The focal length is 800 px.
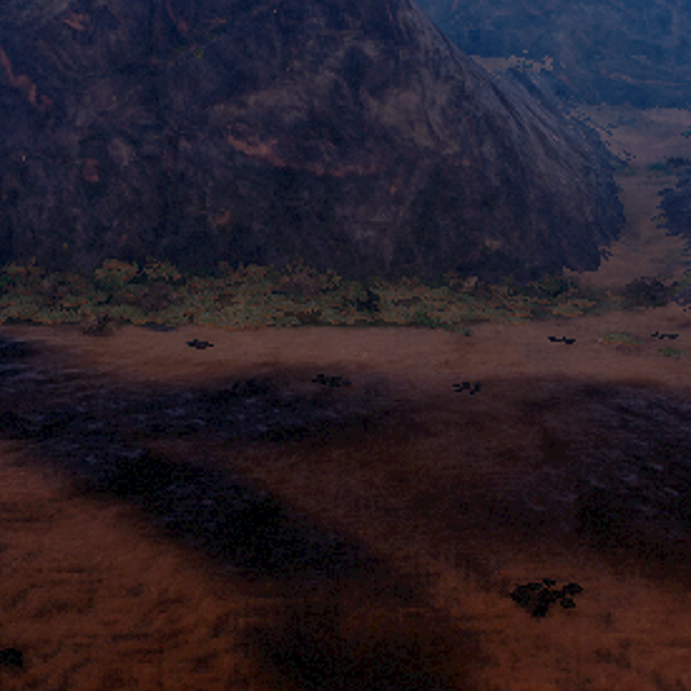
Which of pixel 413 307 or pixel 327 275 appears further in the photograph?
pixel 327 275

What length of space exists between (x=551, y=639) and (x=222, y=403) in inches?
304

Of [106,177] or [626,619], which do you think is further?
[106,177]

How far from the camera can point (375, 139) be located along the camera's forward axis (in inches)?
1092

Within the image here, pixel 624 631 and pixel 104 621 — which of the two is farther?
pixel 624 631

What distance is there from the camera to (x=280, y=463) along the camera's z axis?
36.3ft

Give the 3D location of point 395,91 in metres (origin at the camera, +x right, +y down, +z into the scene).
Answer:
(1.57, -8.04, 28.61)

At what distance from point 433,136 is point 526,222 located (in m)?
4.26

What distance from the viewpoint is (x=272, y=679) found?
632cm

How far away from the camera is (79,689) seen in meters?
5.98

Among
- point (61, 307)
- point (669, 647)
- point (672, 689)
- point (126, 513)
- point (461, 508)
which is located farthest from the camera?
point (61, 307)

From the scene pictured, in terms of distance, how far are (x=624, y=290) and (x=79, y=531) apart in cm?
2227

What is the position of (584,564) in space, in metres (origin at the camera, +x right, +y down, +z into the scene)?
(2.64, 2.46, 8.74)

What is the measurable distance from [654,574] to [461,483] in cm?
290

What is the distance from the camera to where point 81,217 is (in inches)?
951

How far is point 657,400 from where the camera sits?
15425 mm

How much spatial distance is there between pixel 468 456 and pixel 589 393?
4750mm

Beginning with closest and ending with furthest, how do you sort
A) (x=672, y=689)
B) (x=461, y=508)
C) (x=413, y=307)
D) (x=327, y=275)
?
(x=672, y=689), (x=461, y=508), (x=413, y=307), (x=327, y=275)

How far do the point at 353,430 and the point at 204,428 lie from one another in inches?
91.5

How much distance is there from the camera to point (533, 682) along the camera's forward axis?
6.50 metres

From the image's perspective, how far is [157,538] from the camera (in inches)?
339

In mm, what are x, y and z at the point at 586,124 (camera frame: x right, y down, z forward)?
(12386, -10913, 45098)

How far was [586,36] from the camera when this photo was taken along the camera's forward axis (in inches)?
2206
